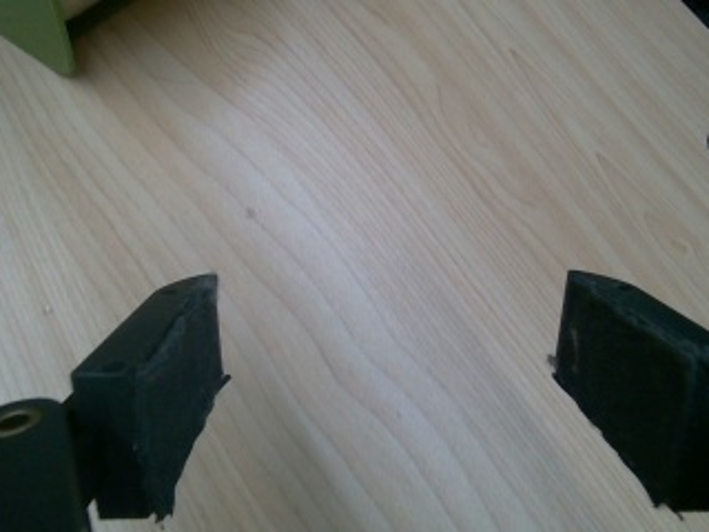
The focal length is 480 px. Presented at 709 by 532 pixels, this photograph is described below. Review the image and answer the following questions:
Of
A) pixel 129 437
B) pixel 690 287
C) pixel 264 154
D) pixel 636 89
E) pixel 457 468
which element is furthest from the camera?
pixel 636 89

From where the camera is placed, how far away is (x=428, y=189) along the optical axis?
0.217 meters

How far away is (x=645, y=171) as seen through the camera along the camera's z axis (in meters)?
0.266

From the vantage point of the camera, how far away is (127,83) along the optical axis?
0.635 feet

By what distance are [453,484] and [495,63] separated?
0.215 m

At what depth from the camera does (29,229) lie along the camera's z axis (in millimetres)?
162

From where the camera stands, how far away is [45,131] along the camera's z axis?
176 mm

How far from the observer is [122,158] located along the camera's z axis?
18.1cm

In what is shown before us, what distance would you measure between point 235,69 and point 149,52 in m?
0.036

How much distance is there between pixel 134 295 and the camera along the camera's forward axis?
0.537 ft

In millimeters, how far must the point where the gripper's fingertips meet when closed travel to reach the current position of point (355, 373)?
73

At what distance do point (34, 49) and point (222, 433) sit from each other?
161 mm

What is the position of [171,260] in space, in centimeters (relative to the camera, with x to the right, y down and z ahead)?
(-6.6, -0.2, 17.2)

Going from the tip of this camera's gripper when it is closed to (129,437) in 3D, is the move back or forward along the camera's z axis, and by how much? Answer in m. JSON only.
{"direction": "back", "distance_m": 0.048}

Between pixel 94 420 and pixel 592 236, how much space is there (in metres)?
0.231

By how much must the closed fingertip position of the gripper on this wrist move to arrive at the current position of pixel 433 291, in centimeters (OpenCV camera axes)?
(2.5, 0.4, 8.6)

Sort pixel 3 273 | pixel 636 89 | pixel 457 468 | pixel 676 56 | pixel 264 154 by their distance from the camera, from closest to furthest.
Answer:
1. pixel 3 273
2. pixel 457 468
3. pixel 264 154
4. pixel 636 89
5. pixel 676 56

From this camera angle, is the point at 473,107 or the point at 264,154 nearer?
the point at 264,154

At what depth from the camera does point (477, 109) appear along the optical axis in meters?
0.246

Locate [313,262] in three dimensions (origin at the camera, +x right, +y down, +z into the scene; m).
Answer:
(-0.016, -0.001, 0.187)

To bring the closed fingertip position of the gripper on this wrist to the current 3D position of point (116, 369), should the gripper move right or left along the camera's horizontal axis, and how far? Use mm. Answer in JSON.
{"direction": "left", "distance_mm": 39}

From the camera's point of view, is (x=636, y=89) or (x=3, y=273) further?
(x=636, y=89)

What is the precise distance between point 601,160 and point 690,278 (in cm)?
7.4

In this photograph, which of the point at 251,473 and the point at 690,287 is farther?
the point at 690,287

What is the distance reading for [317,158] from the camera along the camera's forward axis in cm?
20.6

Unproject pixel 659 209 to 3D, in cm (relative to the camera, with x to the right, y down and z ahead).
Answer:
(16.2, -3.0, 25.7)

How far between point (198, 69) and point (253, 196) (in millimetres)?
65
